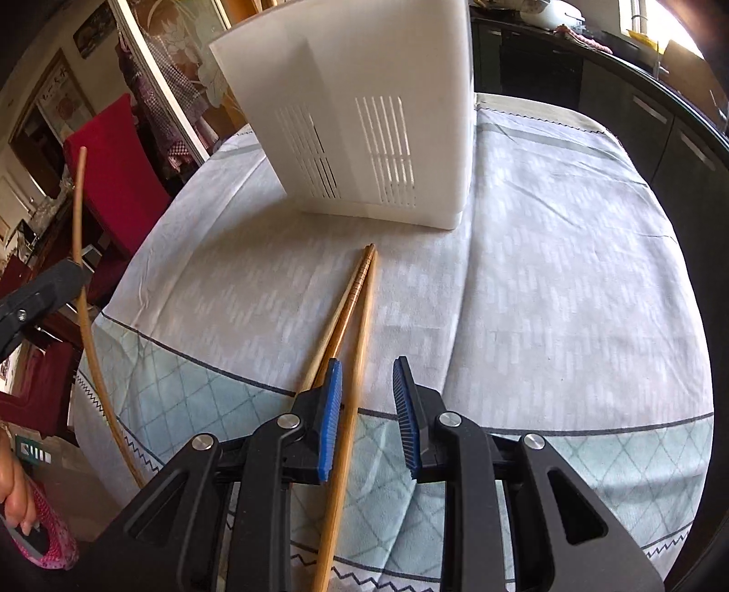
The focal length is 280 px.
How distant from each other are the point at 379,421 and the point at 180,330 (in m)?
0.168

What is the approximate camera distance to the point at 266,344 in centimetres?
16.5

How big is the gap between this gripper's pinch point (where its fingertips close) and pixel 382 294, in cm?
5.5

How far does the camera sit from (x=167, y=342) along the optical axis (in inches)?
7.31

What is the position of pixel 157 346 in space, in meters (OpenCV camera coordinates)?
(-0.170, 0.038, 0.186)

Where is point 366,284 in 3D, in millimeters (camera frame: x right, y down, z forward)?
(2, -10, 169)

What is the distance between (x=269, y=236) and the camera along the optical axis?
0.216m

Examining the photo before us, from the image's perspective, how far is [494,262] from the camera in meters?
0.158

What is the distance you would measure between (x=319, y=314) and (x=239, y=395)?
2.78 inches

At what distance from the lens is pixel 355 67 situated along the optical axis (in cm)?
9.5

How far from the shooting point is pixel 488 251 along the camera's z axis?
16.3cm

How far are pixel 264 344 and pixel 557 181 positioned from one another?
0.264 m

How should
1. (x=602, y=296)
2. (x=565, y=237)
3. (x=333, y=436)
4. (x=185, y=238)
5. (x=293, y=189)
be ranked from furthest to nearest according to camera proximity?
(x=185, y=238) > (x=293, y=189) > (x=565, y=237) > (x=602, y=296) > (x=333, y=436)

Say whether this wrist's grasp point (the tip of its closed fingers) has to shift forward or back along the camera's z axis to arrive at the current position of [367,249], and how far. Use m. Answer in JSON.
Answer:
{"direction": "forward", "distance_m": 0.052}

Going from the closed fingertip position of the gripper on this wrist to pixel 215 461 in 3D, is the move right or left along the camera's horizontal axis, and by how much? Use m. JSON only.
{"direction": "left", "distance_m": 0.041}

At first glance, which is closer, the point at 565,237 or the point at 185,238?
the point at 565,237

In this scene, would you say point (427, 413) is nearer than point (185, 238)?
Yes

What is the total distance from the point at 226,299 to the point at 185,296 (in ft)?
0.166

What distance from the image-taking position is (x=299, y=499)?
115 mm

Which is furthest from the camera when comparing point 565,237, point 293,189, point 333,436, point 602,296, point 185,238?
point 185,238

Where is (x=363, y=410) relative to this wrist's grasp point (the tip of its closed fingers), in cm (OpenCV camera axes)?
(-0.1, 1.9, 0.4)

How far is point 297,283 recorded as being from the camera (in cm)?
18.4

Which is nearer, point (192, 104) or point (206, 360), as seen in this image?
point (206, 360)

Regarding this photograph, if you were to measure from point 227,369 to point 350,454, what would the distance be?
0.314 feet

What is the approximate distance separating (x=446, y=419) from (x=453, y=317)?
0.264ft

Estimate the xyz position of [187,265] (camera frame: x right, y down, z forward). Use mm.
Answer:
(-165, -33, 227)

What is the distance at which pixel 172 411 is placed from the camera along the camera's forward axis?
0.504 ft
